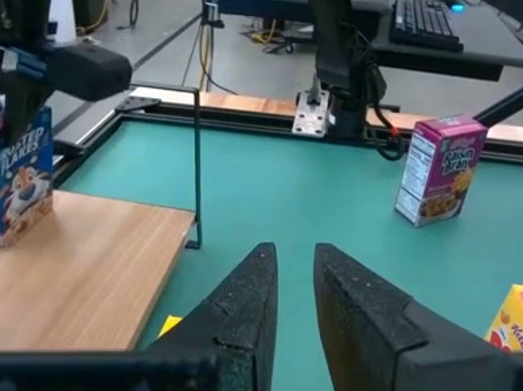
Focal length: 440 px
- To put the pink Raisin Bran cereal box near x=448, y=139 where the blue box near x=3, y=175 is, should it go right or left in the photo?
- left
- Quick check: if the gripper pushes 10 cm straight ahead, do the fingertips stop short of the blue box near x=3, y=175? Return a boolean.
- true
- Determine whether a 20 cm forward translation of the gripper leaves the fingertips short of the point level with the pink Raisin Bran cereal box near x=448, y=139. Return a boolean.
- true
